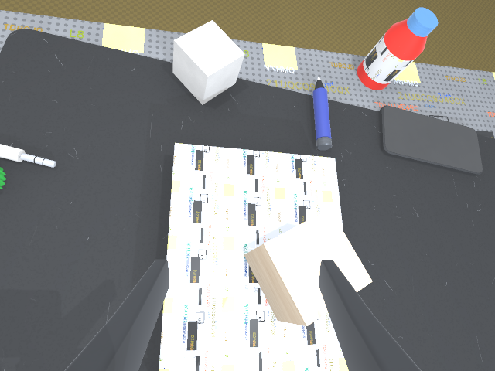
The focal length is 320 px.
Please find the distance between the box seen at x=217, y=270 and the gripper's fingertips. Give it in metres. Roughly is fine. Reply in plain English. The box seen at x=217, y=270 lies roughly 0.12 m from the fingertips.
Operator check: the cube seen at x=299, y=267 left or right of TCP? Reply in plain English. From the hand's current position, the cube seen at x=299, y=267 is to the right.
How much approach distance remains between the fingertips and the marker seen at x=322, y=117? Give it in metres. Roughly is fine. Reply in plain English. Along the tool axis, the marker seen at x=322, y=117 sits beyond the tool tip by 0.25 m.
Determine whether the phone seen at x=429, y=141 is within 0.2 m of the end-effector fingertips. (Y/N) N.
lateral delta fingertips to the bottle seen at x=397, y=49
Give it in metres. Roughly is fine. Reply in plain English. The lateral offset of the bottle seen at x=397, y=49 from the gripper fingertips is 0.18 m to the right.
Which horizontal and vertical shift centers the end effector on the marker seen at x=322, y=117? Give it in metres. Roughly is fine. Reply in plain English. To face the marker seen at x=322, y=117 head-on, the hand should translate 0.09 m to the right and 0.06 m up.
